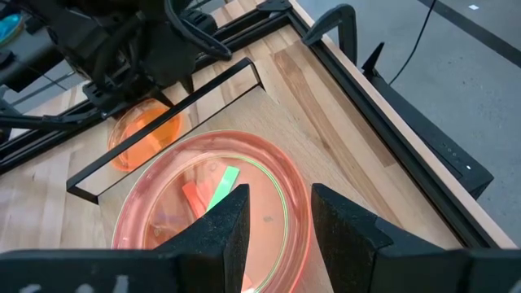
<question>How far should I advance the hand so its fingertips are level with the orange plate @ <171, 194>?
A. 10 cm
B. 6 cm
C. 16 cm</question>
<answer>A</answer>
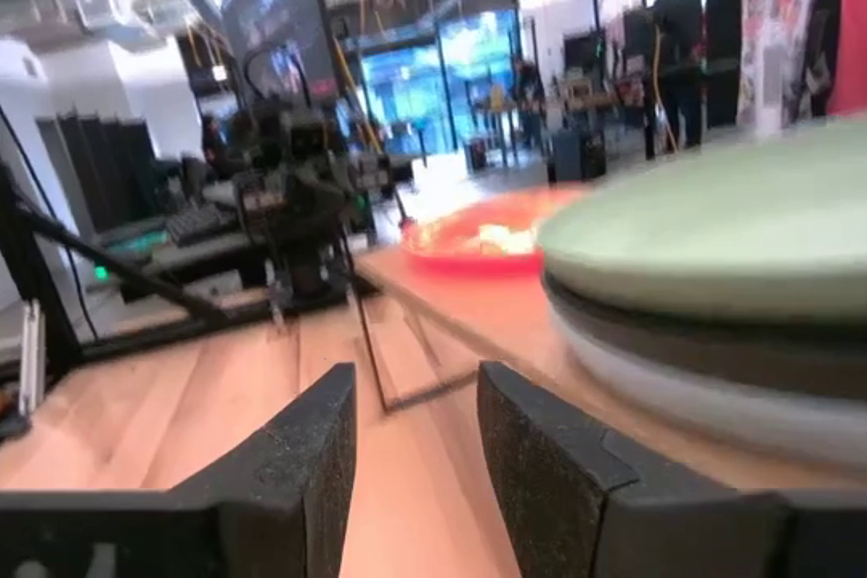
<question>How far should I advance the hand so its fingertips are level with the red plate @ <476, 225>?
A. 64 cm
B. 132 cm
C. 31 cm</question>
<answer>C</answer>
